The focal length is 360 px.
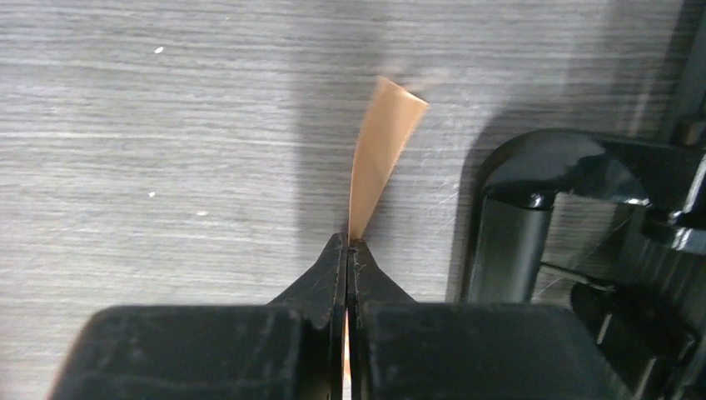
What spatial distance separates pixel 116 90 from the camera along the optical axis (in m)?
0.13

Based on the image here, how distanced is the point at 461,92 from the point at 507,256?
61mm

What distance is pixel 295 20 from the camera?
0.398ft

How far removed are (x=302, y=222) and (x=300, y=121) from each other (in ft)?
0.14

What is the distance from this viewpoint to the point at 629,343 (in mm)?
116

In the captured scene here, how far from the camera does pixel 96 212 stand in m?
0.16

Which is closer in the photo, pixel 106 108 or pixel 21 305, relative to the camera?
pixel 106 108

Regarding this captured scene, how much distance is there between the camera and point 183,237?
15.8 centimetres

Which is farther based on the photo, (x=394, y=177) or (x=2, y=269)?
(x=2, y=269)

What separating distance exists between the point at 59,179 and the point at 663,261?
8.88 inches

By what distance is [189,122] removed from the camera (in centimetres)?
13.7

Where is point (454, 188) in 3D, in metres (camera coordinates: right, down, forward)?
(0.040, -0.005, 0.143)

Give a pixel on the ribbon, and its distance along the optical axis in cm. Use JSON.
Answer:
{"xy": [379, 151], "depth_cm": 13.7}

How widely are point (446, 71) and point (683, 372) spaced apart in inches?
4.55

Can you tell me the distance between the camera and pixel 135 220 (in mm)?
156

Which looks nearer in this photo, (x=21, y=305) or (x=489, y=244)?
(x=489, y=244)

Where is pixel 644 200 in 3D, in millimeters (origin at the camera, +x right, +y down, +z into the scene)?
(81, 0, 99)

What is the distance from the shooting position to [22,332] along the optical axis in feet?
0.61
